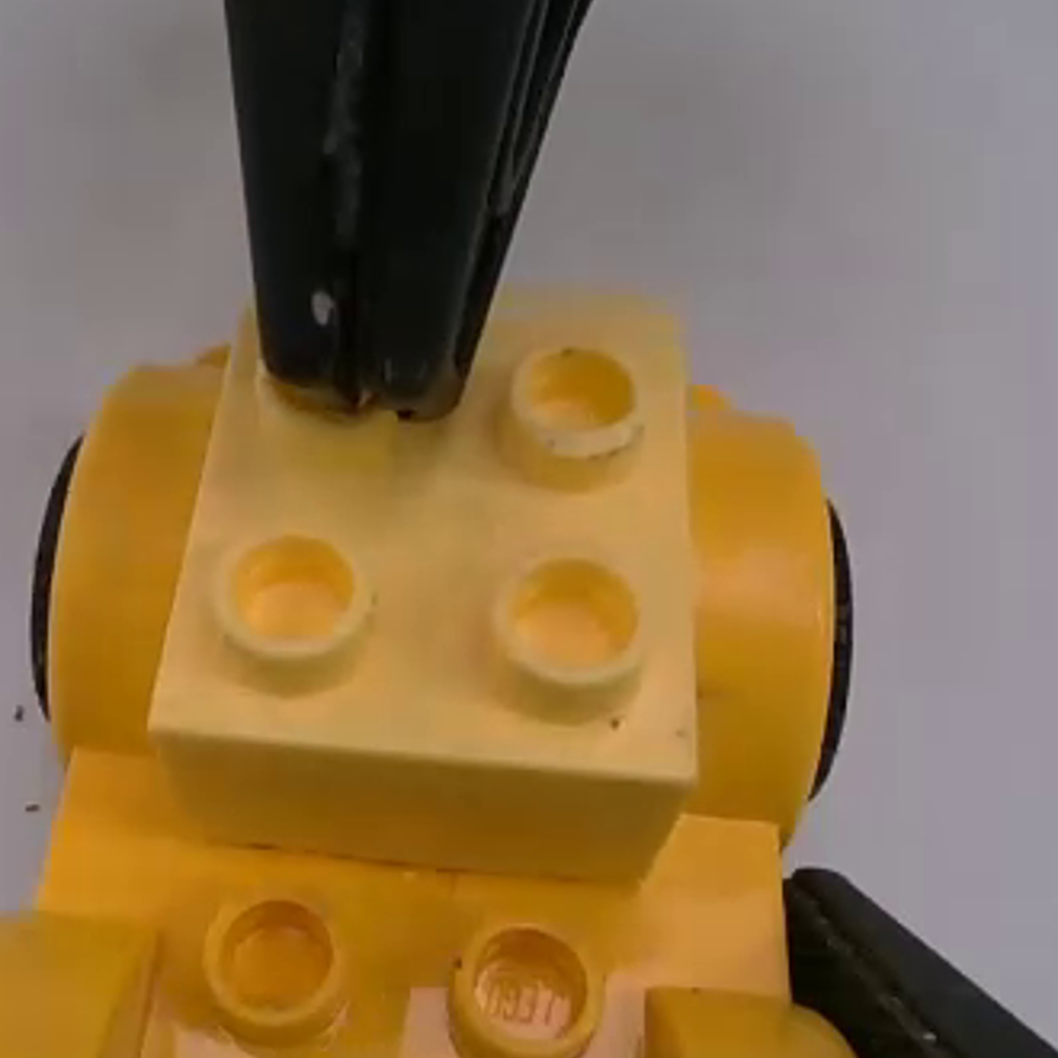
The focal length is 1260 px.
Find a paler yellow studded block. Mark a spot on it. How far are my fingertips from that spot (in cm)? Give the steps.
Where the fingertips would meet: at (367, 953), depth ≈ 9.5 cm
Paler yellow studded block: at (431, 697), depth ≈ 7.1 cm
Forward = object depth − fingertip depth = 7.1 − 9.5 = -2.4 cm
Right of the fingertips ≈ 0.3 cm
Down from the fingertips ≈ -2.3 cm
Straight-line distance = √(forward² + right² + down²) = √((-2.4)² + 0.3² + (-2.3)²) = 3.3 cm
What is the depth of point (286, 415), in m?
0.08
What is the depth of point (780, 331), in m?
0.14
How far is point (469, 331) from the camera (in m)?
0.08
